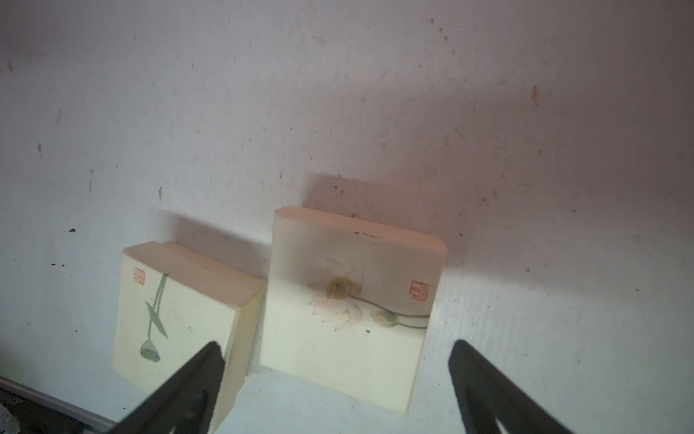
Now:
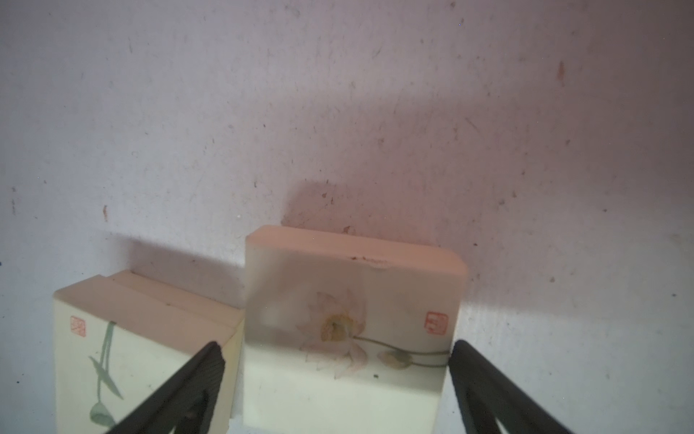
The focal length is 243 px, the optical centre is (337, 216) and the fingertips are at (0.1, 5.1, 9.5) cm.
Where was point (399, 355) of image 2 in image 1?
[388, 315]
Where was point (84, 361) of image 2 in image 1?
[141, 304]
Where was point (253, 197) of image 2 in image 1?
[278, 186]
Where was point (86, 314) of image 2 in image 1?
[147, 267]
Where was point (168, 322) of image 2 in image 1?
[206, 280]
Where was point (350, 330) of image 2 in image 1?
[350, 291]
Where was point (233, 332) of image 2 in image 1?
[255, 293]
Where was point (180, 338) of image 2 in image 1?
[216, 291]
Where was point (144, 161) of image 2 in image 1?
[194, 153]
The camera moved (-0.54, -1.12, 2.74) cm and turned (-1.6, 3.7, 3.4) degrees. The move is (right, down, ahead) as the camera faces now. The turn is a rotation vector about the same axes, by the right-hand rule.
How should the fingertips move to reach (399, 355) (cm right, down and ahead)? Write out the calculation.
Same point in image 1: (388, 315)
Lens distortion: small
With the camera's turn undone = (388, 315) rotated by (1.6, -3.7, -3.4) degrees = (377, 303)
Parallax in y = 303 - 355 = -52 px
Pixels from centre = 303 - 216 = 87 px
Depth = (focal length · move down - pixels from centre · move ahead) / parallax = (243 · (-1.12) - 87 · 2.74) / (-52) = (-272.16 - 238.38) / (-52) = -510.54 / (-52) = 9.8 cm
Right of the camera ≈ 2.5 cm
Down from the camera ≈ 5.2 cm
Offset = (right, down, depth) - fingertips = (2.5, 5.2, 9.8) - (0.1, 5.1, 9.5) = (2.4, 0.1, 0.3) cm
Between the fingers? maybe
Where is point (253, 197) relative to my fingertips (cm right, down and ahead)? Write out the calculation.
Same point in image 1: (278, 186)
Lens distortion: small, but non-square pixels can throw off triangulation
Depth ≈ 13.4 cm
Right of the camera = (x - centre x) · depth / focal length = (253 - 337) · 13.4 / 243 = -4.6 cm
Down from the camera = (y - centre y) · depth / focal length = (197 - 216) · 13.4 / 243 = -1.0 cm
Offset = (right, down, depth) - fingertips = (-4.6, -1.0, 13.4) - (0.1, 5.1, 9.5) = (-4.7, -6.1, 3.9) cm
Between the fingers? no
